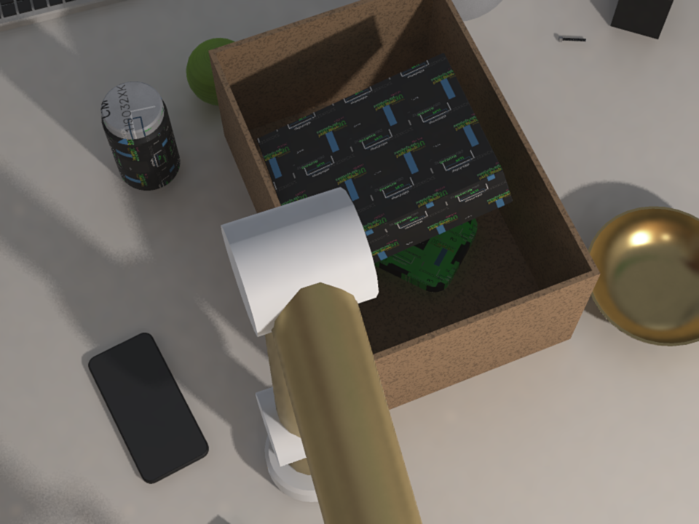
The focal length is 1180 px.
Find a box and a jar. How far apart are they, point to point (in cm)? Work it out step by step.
Box: at (394, 158), depth: about 114.3 cm
Jar: at (140, 135), depth: about 124.0 cm
Offset in the image plane: about 26.5 cm
Depth offset = 124.0 - 114.3 = 9.7 cm
Straight-line distance = sqrt(offset in the image plane^2 + depth offset^2) = sqrt(26.5^2 + 9.7^2) = 28.2 cm
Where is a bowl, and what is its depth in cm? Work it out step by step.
Position in the image: (649, 274)
Opposite edges: (643, 207), (643, 342)
Span in the image = 342 - 207 = 135 px
Physical span: about 15.2 cm
Distance = focal length * physical span / span in the image = 1180 * 15.2 / 135 = 132.9 cm
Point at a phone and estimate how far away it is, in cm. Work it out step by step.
Position in the image: (148, 407)
Opposite edges: (116, 344), (179, 469)
Span in the image = sqrt((179 - 116)^2 + (469 - 344)^2) = 140 px
Physical span: about 15.4 cm
Distance = focal length * physical span / span in the image = 1180 * 15.4 / 140 = 129.8 cm
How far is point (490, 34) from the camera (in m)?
1.437
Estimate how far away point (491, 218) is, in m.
1.327
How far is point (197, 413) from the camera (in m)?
1.235
